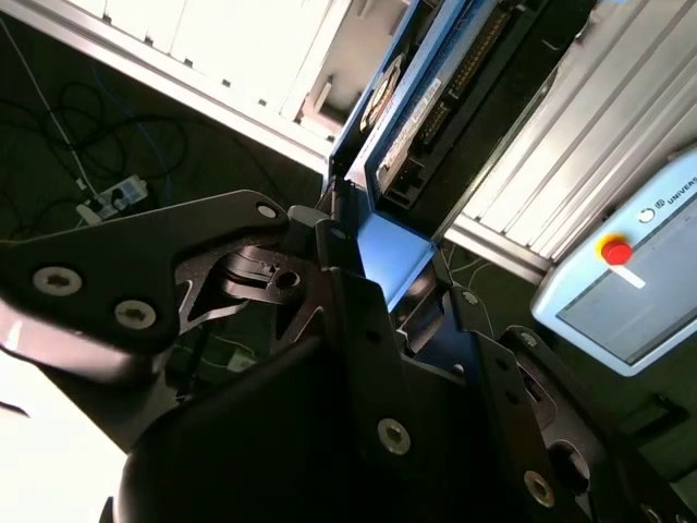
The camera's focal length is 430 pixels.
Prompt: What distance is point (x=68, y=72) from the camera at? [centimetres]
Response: 115.8 centimetres

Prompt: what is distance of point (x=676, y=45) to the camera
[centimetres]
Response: 42.6 centimetres

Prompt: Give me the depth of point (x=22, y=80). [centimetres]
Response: 116.2 centimetres

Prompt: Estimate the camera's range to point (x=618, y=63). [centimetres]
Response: 43.2 centimetres

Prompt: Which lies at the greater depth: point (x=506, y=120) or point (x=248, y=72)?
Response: point (x=248, y=72)

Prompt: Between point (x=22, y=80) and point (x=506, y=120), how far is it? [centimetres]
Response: 147.0 centimetres

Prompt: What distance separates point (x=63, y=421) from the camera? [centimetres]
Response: 6.2 centimetres

